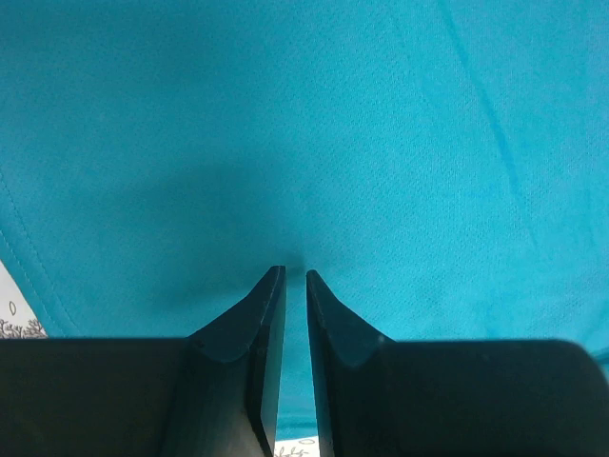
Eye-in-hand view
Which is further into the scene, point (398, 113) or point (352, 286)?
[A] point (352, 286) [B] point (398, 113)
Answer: A
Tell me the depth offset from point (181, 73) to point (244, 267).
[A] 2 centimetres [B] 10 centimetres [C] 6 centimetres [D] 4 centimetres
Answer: D
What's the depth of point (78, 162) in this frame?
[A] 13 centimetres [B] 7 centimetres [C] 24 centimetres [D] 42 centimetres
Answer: A
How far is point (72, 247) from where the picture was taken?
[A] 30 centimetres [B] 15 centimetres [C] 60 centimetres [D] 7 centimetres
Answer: B
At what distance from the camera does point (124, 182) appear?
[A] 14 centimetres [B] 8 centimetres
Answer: A
